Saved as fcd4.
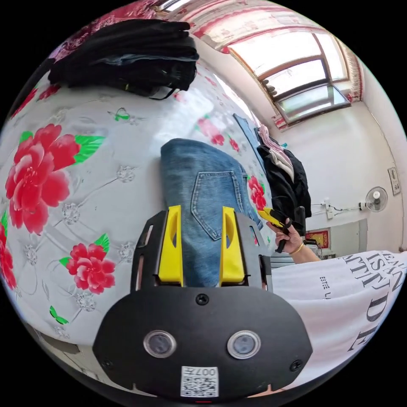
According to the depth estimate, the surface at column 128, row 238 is 18.1 cm from the camera.
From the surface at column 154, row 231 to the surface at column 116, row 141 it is 23.9 cm.
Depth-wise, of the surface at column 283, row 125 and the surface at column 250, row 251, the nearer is the surface at column 250, row 251.
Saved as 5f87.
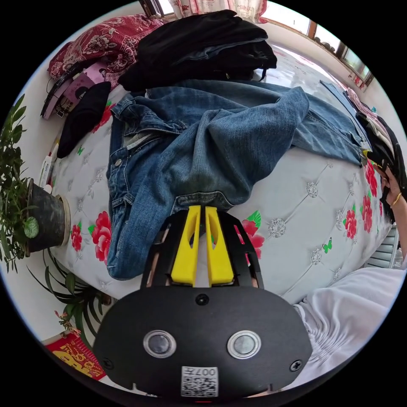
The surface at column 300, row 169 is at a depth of 20.3 cm.
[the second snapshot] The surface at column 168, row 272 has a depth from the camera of 6.2 cm.
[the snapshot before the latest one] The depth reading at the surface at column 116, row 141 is 18.9 cm.
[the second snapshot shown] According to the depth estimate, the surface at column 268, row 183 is 20.6 cm from the camera.
